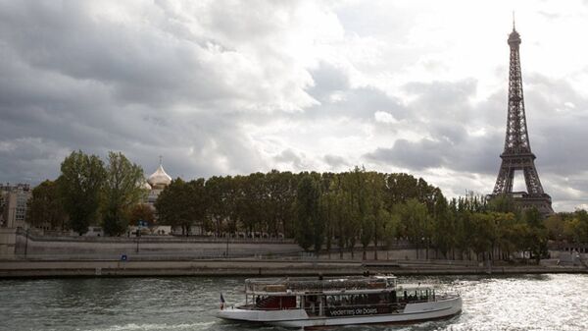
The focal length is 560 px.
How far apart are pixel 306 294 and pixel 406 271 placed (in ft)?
123

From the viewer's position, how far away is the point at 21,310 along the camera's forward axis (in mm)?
37438

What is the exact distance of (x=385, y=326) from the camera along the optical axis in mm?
37625

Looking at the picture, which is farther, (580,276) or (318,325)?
(580,276)

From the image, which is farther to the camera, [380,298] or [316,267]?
[316,267]

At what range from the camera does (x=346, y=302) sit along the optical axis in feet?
126

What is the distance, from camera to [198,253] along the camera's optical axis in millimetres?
79938

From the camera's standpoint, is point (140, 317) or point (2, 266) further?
point (2, 266)

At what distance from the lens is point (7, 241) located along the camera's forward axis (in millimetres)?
64875

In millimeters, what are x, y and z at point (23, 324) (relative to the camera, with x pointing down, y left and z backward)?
(9267, 15817, -32875)

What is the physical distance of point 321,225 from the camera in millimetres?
77688

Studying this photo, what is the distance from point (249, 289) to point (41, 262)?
32.4 m

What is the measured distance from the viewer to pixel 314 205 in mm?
77188

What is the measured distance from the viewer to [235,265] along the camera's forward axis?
6725 cm

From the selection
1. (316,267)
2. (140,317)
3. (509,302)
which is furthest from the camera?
(316,267)

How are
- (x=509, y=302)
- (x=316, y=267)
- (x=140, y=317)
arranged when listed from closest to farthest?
(x=140, y=317) → (x=509, y=302) → (x=316, y=267)

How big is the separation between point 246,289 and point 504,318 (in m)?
18.2

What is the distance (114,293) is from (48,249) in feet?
88.2

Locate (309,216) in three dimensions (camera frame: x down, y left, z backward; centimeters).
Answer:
(700, -209, -7738)

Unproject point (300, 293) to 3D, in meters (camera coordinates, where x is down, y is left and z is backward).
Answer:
(8.38, -0.42, -37.06)

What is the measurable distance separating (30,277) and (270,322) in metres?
34.0

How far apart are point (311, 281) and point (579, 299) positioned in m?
28.1

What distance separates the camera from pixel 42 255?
6444 cm
